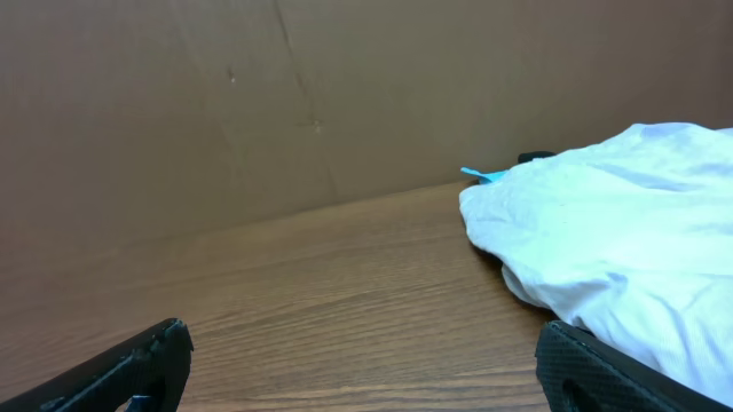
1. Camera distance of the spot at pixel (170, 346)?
about 86 mm
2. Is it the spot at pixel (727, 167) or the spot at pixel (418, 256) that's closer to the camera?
the spot at pixel (727, 167)
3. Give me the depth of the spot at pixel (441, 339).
about 330 mm
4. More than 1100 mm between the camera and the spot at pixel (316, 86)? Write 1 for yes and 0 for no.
0
